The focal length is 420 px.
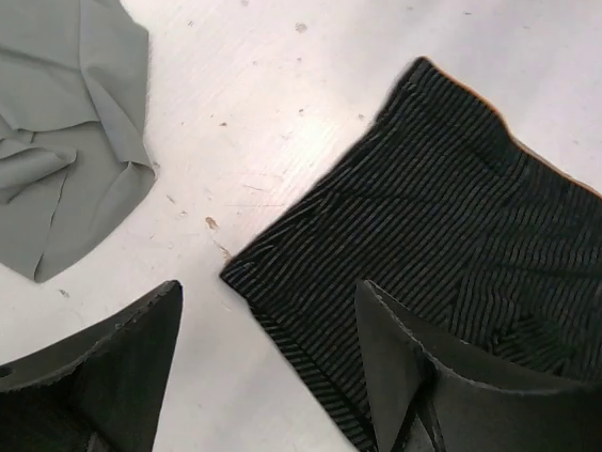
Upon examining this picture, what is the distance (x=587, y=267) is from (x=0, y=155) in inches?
16.27

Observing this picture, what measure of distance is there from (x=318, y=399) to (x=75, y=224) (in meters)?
0.20

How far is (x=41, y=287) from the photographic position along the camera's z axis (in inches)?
10.14

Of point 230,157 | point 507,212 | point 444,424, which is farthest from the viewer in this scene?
point 507,212

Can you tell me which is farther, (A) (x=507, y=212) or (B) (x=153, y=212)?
(A) (x=507, y=212)

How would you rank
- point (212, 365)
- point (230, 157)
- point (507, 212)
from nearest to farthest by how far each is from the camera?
point (212, 365) < point (230, 157) < point (507, 212)

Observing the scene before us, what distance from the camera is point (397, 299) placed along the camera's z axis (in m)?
0.29

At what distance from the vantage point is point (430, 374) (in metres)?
0.07

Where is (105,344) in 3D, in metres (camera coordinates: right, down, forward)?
(-0.041, 0.025, 0.087)

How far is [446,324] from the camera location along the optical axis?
291 millimetres

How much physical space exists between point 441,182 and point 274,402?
19.4 cm

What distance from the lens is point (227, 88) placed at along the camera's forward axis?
0.30 metres

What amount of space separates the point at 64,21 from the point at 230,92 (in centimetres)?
11.9

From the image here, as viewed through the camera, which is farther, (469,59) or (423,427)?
(469,59)

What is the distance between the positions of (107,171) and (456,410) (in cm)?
26.4

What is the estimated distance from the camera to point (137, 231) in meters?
0.27

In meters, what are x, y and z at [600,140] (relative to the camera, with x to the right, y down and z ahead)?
(0.247, -0.070, 0.343)

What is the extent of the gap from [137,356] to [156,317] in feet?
0.05

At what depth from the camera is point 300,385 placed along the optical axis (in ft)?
0.91

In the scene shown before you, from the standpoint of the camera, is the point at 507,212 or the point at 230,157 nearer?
the point at 230,157

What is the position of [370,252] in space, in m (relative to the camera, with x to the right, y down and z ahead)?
(0.049, 0.019, 0.294)

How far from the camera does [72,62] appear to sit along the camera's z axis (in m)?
0.27

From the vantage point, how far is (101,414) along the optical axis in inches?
3.22
